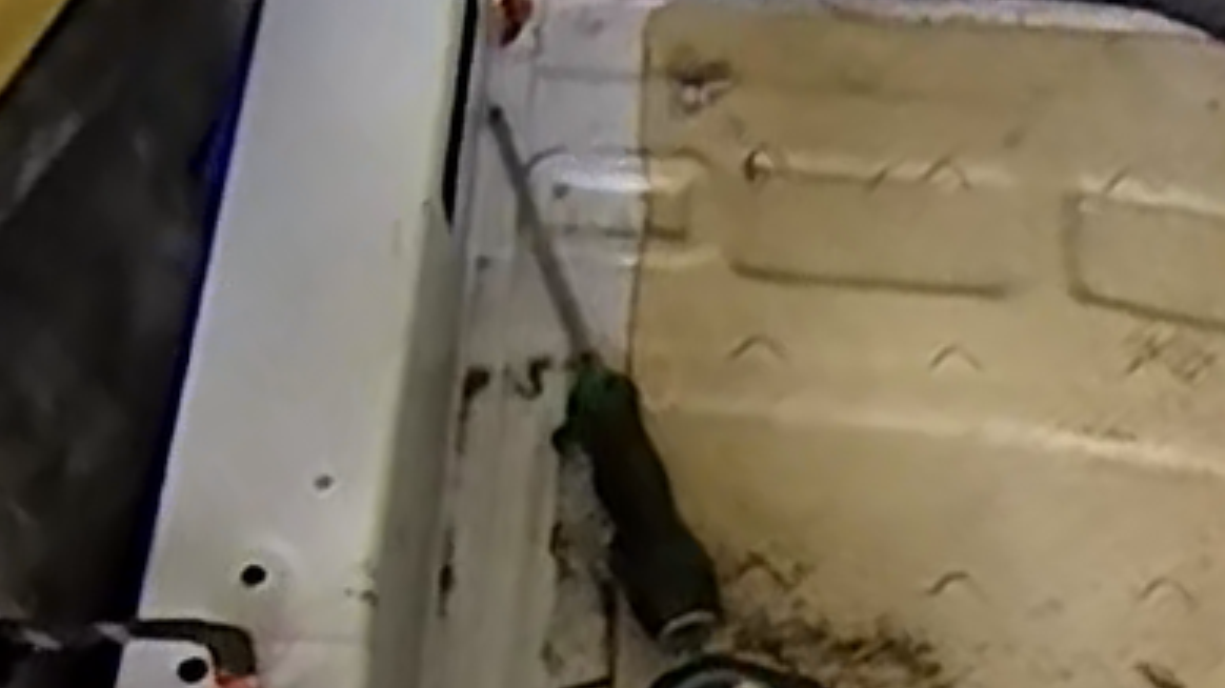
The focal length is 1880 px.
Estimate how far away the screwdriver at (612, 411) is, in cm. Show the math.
Edge pixels: (488, 121), (712, 636)
True size parallel to the image plane ≈ 22.4 cm
Size in pixels = sqrt((712 - 488)^2 + (636 - 121)^2) = 562 px
Distance from the camera = focal length * true size / size in pixels = 1880 * 22.4 / 562 = 74.9 cm
